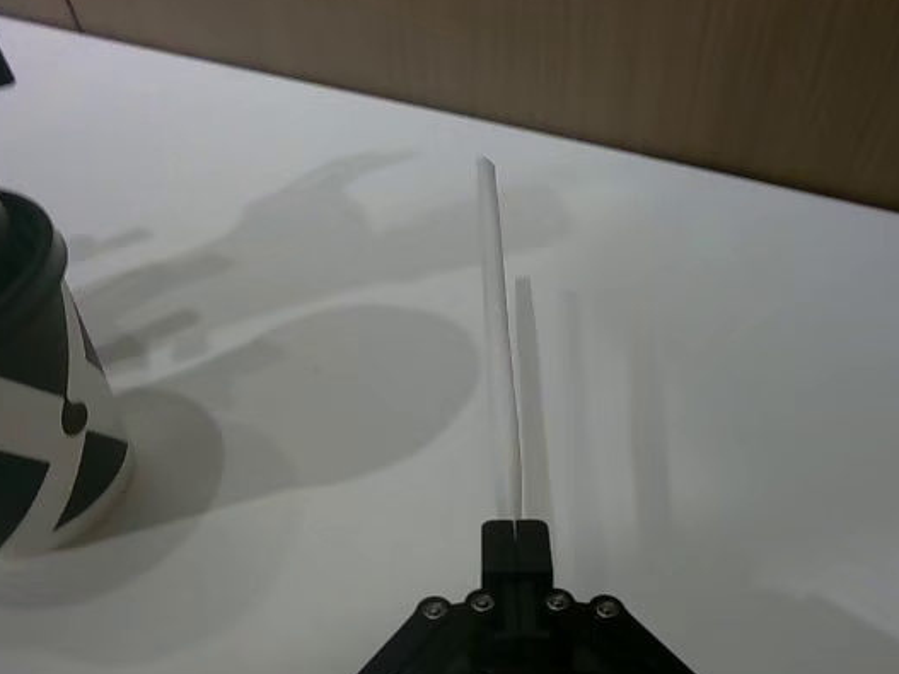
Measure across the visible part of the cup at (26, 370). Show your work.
Real span ≈ 11.1 cm
Endpoints: (26, 200), (26, 553)
Apparent span = 553 − 200 = 353 px
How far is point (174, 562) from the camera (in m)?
0.222
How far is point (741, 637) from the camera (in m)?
0.200
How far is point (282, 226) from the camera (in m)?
0.353
